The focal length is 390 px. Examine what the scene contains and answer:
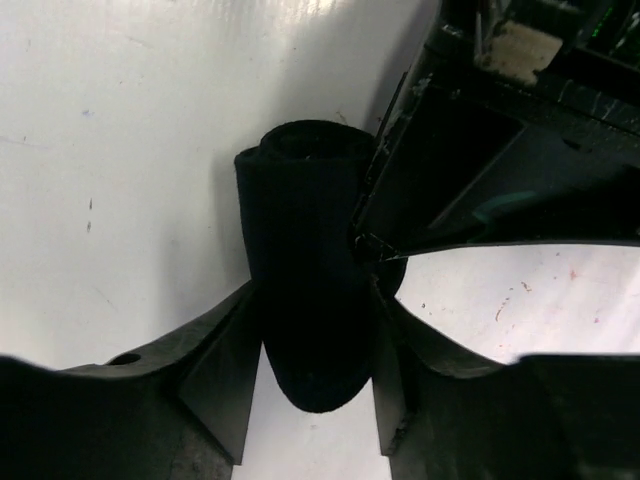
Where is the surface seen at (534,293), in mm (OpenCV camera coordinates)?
(103, 28, 195)

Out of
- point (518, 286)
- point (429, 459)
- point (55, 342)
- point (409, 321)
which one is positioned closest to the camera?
point (429, 459)

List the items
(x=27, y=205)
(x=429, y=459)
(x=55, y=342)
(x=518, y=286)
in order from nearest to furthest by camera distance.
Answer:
1. (x=429, y=459)
2. (x=27, y=205)
3. (x=55, y=342)
4. (x=518, y=286)

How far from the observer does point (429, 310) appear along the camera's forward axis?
182 millimetres

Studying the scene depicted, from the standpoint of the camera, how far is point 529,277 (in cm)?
19.0

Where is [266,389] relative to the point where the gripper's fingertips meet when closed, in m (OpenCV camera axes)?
(-0.022, 0.050, 0.027)

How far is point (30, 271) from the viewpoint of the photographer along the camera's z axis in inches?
5.16

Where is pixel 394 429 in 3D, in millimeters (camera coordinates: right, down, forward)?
(13, 37, 76)

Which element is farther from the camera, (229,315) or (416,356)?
(229,315)

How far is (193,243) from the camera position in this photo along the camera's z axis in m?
0.141

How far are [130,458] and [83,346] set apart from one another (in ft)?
0.365

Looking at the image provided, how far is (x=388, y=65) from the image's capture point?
13.4 centimetres

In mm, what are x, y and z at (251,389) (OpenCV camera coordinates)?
(-24, 47, 120)

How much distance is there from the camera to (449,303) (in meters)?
0.183

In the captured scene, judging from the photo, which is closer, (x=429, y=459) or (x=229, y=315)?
(x=429, y=459)

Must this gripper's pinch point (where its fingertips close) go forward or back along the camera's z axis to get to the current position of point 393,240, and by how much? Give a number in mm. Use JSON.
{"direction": "back", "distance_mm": 24}

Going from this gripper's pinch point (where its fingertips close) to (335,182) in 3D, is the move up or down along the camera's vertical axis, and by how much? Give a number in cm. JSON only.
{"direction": "up", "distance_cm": 3.4}

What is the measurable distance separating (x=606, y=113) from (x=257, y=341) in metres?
0.109

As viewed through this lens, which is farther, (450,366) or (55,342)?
(55,342)

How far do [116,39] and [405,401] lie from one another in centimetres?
12.1

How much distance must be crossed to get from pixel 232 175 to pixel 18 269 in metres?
0.078

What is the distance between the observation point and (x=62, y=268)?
5.25 inches

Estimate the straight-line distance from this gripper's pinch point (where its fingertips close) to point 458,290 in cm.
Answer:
7.4

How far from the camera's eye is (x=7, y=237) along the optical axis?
125 mm

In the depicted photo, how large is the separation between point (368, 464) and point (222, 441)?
155 mm

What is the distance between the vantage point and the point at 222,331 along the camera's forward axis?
0.093 metres

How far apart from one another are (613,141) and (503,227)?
0.040 metres
